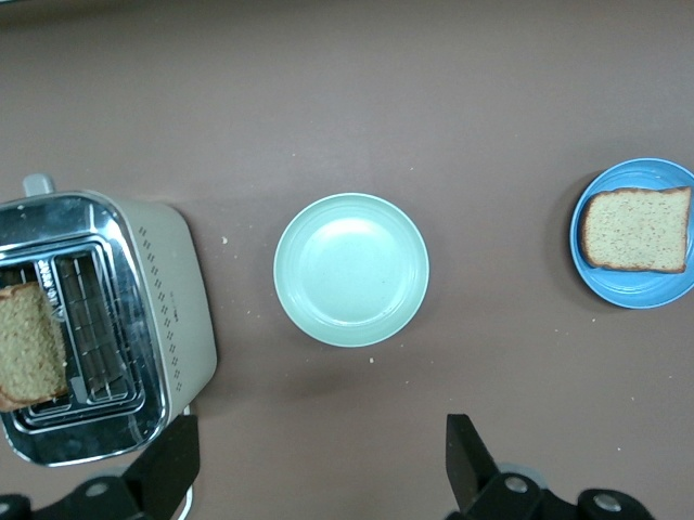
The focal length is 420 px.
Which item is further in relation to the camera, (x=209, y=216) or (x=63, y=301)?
(x=209, y=216)

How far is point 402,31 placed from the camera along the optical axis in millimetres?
538

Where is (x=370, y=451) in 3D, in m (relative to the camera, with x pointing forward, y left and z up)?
(0.580, -0.028, -0.259)

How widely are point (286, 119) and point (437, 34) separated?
0.224 meters

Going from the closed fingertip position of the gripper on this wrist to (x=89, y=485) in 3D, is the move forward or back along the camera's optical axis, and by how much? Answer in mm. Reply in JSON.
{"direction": "back", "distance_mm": 61}

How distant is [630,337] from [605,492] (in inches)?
22.93

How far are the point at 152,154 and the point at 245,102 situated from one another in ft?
0.454

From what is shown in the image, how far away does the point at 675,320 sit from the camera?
57.8 centimetres

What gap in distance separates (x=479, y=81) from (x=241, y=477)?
623 mm

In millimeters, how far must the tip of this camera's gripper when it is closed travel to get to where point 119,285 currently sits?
290

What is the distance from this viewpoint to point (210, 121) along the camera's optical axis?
1.773 ft

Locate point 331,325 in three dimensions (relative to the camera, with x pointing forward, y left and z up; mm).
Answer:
(554, 25, -80)

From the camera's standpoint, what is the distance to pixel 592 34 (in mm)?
545

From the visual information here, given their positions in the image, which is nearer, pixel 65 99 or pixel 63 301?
pixel 63 301

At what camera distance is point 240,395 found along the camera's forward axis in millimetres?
569

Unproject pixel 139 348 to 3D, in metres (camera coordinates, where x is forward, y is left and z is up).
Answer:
(0.380, 0.192, -0.076)

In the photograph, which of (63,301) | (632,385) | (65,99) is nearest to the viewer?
(63,301)

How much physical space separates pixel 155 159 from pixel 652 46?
0.667 meters

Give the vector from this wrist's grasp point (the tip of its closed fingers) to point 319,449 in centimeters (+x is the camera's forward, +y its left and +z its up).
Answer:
(41.4, 3.3, -19.3)

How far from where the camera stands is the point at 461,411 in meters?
0.580

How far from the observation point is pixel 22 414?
1.242 feet

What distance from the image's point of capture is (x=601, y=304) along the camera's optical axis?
1.882 ft

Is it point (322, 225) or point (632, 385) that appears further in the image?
point (632, 385)

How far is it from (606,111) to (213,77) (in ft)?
1.700

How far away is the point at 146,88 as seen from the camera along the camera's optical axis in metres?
0.534

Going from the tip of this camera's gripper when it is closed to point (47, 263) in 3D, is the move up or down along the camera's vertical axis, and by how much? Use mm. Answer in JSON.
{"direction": "up", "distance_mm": 63}

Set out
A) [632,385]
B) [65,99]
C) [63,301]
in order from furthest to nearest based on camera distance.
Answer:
[632,385], [65,99], [63,301]
